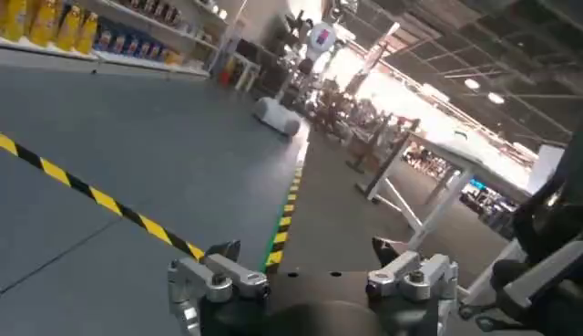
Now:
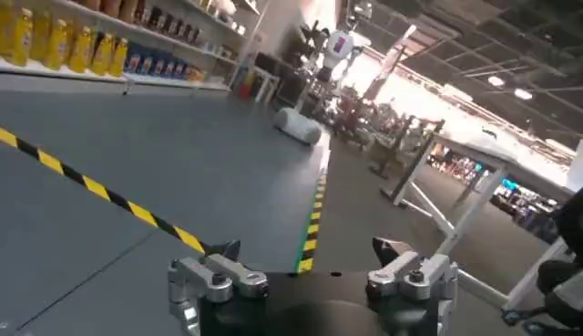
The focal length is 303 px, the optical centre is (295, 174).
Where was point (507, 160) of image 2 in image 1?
[475, 161]
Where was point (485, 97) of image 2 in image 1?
[461, 98]
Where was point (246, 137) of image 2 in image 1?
[223, 125]
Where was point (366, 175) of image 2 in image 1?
[343, 169]
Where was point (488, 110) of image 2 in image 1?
[463, 111]
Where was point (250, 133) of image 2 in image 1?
[228, 121]
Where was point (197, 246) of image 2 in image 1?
[162, 236]
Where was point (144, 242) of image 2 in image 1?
[105, 230]
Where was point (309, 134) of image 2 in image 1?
[288, 125]
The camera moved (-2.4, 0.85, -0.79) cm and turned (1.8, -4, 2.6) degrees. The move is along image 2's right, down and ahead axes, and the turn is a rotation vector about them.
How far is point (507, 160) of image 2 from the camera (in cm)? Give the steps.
Same point in image 1: (475, 161)
Lens distortion: small
Without the rotation = (475, 161) rotated by (-1.8, 4, -2.6) degrees = (504, 161)
Disparity in x = 504 - 507 = -3 px, too small to triangulate
Depth by eye ≈ 153.3 cm
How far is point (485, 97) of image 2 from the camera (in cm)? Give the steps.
Same point in image 1: (461, 98)
Lens distortion: small
Without the rotation = (461, 98) rotated by (-1.8, 4, -2.6) degrees = (485, 97)
Disparity in x = 485 - 485 = 0 px, too small to triangulate
Depth by eye ≈ 654.7 cm
